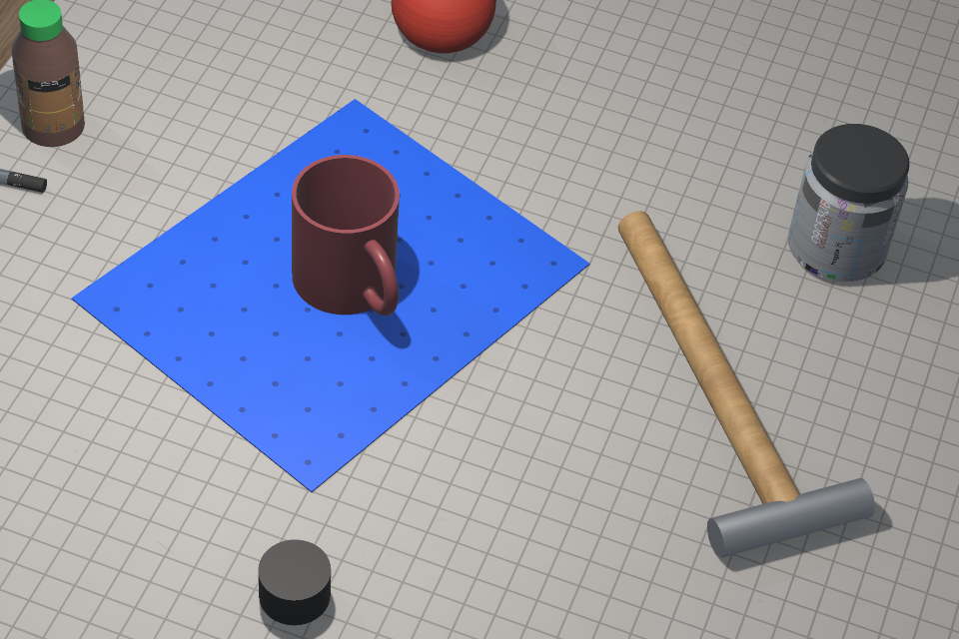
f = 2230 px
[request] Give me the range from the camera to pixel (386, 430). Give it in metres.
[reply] 1.52 meters
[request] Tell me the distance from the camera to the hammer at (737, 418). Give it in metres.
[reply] 1.51 meters
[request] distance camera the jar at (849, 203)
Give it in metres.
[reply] 1.57 meters
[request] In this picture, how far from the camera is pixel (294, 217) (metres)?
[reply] 1.54 meters
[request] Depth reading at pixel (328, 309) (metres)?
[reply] 1.58 meters
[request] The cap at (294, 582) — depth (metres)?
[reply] 1.40 meters
